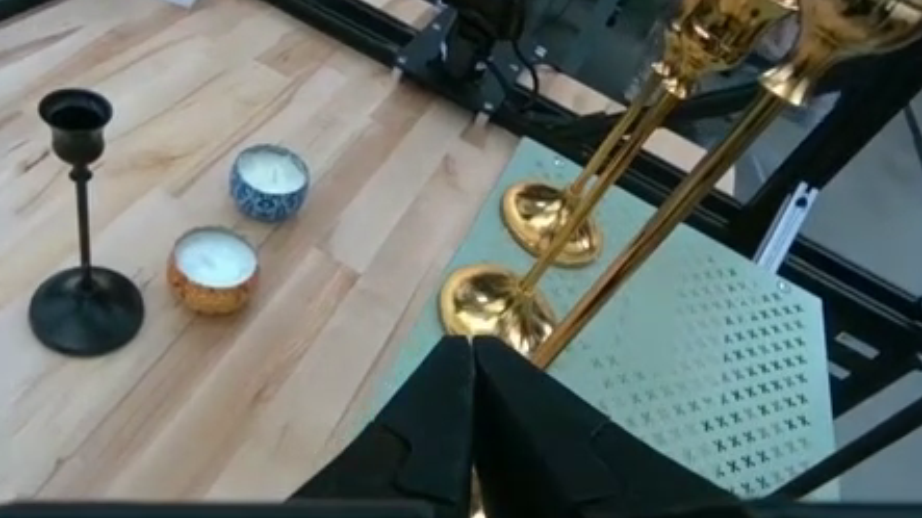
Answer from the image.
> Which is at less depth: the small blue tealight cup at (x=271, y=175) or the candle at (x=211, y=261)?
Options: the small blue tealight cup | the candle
the candle
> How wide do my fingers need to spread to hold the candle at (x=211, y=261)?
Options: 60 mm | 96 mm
60 mm
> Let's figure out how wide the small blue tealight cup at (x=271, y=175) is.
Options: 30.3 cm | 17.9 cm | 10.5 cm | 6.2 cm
6.2 cm
